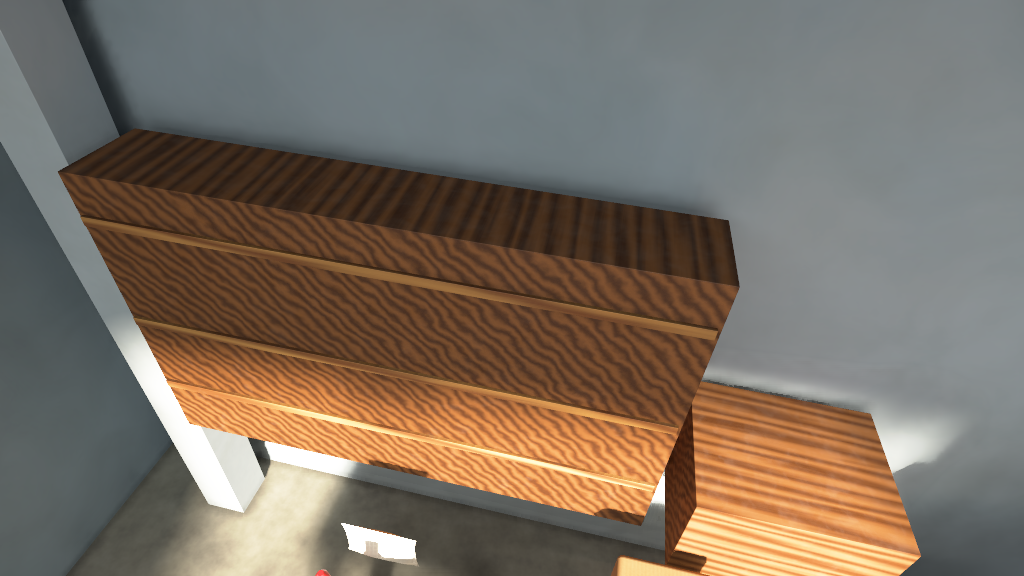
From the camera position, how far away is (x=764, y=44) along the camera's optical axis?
3.856ft

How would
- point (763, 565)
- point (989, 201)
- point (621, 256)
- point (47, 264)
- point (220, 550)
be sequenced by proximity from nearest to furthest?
point (621, 256) → point (989, 201) → point (763, 565) → point (47, 264) → point (220, 550)

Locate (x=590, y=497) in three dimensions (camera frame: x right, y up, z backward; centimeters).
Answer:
(24.5, -65.4, -173.7)

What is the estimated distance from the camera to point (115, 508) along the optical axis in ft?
8.269

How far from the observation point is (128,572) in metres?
2.340

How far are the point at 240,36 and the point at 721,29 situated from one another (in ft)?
3.801

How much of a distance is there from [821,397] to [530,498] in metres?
0.981

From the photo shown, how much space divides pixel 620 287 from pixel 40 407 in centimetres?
221.7

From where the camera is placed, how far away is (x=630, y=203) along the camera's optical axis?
1474 millimetres

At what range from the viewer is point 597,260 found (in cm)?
118.1

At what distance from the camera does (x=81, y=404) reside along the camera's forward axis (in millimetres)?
2245

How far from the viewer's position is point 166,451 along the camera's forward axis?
2782 mm

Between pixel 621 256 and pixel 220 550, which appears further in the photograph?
pixel 220 550

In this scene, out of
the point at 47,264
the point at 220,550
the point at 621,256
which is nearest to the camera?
the point at 621,256

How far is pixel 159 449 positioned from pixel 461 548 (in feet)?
5.153

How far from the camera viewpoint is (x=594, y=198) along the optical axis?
1487mm

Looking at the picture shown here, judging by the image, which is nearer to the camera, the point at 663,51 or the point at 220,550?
the point at 663,51

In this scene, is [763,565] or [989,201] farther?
[763,565]

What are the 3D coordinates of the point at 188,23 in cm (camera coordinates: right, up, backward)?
(-82.5, 67.4, -141.8)

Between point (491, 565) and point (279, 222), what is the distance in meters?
1.845

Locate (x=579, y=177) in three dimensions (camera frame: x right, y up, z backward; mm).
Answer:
(177, 290, -1458)

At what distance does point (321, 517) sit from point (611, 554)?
133.6cm

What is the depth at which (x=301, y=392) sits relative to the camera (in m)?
1.709
